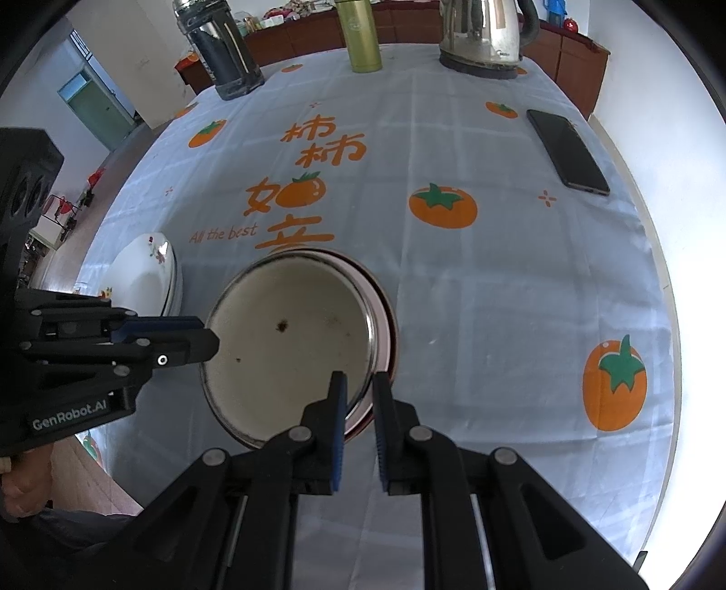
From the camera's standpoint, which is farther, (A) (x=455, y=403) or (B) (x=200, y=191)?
(B) (x=200, y=191)

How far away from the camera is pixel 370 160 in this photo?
0.904ft

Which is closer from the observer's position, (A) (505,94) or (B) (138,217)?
(A) (505,94)

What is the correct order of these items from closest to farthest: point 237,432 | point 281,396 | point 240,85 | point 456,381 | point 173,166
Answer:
point 237,432, point 281,396, point 456,381, point 173,166, point 240,85

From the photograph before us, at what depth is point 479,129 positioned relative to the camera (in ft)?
0.88

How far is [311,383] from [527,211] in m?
0.24

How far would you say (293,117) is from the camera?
350mm

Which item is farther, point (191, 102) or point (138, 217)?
point (191, 102)

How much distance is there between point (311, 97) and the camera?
0.37 meters

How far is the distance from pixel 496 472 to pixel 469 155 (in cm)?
30.5

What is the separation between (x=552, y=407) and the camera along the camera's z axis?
0.525 ft

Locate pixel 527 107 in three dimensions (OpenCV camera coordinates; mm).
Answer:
(266, -314, 279)

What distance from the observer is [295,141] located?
320 mm

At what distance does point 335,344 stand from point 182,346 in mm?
85

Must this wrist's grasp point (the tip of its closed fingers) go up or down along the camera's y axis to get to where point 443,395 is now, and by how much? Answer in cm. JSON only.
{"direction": "down", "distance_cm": 2.3}

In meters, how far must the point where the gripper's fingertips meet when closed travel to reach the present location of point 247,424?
0.07

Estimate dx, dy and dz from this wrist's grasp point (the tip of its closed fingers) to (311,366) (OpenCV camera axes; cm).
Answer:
(-2.7, -0.3, 3.5)

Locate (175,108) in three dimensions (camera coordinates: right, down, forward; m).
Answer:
(-2.336, -2.634, 2.318)

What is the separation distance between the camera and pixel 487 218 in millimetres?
224

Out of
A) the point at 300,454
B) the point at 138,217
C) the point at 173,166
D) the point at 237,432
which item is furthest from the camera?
the point at 173,166

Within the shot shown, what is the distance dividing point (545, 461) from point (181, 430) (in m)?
0.31

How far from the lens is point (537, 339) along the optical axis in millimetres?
180

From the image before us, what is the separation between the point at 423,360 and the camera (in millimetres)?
194

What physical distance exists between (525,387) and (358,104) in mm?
414

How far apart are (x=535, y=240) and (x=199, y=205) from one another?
39.7cm

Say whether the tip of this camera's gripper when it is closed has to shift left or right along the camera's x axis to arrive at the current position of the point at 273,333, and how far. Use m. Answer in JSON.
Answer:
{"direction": "left", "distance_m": 0.052}

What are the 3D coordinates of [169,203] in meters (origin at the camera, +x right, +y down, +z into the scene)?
(-0.294, -0.170, 0.344)
